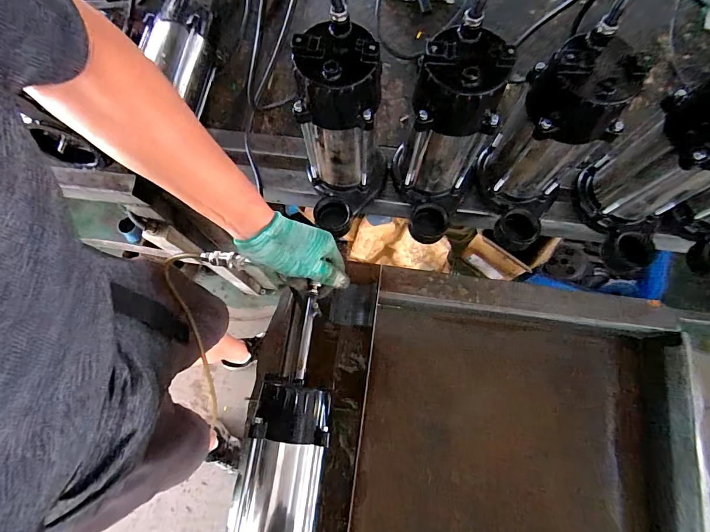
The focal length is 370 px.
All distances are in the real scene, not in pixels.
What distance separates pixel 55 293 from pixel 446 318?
2.054 ft

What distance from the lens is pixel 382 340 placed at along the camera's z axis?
0.742 m

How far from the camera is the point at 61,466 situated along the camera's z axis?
269 millimetres

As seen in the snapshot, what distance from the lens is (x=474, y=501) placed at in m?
0.625

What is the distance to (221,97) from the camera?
0.613m

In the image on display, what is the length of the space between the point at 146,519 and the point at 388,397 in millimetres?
956

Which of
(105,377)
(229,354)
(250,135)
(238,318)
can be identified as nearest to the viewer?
(105,377)

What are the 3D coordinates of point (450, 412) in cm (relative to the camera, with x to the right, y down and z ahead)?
(17.8, 27.1, 68.1)

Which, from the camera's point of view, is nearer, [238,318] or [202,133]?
[202,133]

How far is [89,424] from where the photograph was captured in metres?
0.295

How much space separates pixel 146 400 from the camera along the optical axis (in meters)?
0.395

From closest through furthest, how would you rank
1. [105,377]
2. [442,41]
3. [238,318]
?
[105,377] → [442,41] → [238,318]

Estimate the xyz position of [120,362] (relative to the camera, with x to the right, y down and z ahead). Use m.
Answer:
(-0.239, 0.098, 0.375)

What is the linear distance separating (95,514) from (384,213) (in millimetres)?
553

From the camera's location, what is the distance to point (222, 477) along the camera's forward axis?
1.153 m

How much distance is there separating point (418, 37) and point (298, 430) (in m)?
0.663

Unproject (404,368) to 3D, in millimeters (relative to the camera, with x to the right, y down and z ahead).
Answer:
(98, 200, 720)

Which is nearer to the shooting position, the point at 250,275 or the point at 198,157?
the point at 198,157

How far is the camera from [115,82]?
32.1 centimetres

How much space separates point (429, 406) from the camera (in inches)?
27.08

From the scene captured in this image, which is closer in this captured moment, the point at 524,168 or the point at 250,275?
the point at 524,168

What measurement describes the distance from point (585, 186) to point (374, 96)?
368 mm

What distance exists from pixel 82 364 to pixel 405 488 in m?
0.547
